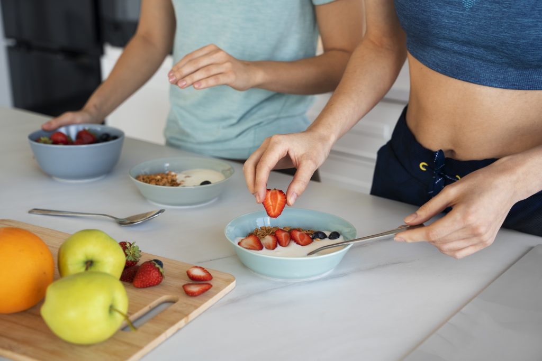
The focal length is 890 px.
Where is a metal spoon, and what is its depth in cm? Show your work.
Position in the image: (119, 221)
Endpoints: (28, 211), (164, 211)
Size in pixels = 164 - 28 = 136 px
Physical size ≈ 18.0 cm
Distance from the camera = focal length × physical size / size in pixels = 890 × 18.0 / 136 = 117.8 cm
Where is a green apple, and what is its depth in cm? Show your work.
Position in the image: (84, 307)
Endpoints: (41, 315), (127, 298)
Size in pixels = √((127 - 41)² + (315 - 298)²) = 88 px
Physical size ≈ 8.4 cm
Distance from the camera = focal length × physical size / size in pixels = 890 × 8.4 / 88 = 85.0 cm
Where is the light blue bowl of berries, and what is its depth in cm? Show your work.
Position in the image: (290, 251)
Endpoints: (227, 239), (351, 244)
Size in pixels = √((351 - 227)² + (244 - 239)²) = 124 px
Physical size ≈ 14.7 cm
Distance from the camera = focal length × physical size / size in pixels = 890 × 14.7 / 124 = 105.5 cm
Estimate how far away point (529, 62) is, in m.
1.090
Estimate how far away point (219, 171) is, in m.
1.328
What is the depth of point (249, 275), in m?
1.047
